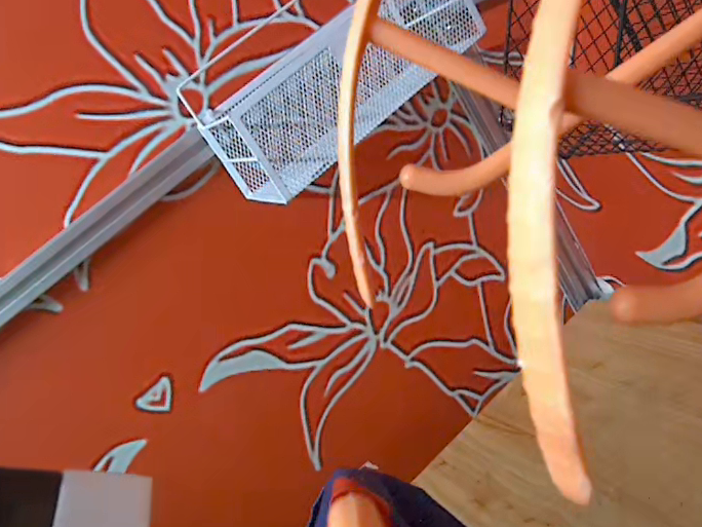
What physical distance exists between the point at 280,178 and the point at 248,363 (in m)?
0.239

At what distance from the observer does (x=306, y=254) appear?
0.778 meters

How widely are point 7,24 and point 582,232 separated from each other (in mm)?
659

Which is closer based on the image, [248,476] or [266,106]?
[266,106]

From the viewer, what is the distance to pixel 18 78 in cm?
66.1

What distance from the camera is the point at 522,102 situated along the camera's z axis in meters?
0.111

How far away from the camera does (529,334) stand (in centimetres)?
11.7

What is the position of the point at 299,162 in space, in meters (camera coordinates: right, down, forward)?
(-0.045, -0.081, 0.611)

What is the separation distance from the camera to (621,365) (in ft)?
2.416

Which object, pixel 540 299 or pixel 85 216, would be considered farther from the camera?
pixel 85 216

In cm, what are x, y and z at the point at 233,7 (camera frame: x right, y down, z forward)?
(-11.9, -24.3, 72.8)

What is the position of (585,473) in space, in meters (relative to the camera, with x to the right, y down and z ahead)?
(0.043, 0.036, 0.122)

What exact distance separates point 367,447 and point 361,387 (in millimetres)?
71

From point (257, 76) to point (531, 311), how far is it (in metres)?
0.665

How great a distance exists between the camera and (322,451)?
80.5cm

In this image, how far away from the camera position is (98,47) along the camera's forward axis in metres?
0.684

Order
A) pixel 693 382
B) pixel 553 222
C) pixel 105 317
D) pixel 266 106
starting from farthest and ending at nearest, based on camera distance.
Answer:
1. pixel 105 317
2. pixel 693 382
3. pixel 266 106
4. pixel 553 222

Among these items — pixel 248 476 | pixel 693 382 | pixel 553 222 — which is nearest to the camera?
pixel 553 222

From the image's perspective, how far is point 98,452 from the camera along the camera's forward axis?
0.711m

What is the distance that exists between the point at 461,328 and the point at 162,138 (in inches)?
16.16

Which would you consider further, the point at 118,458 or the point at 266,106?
the point at 118,458

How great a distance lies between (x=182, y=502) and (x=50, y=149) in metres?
0.366

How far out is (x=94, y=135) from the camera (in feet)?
2.258
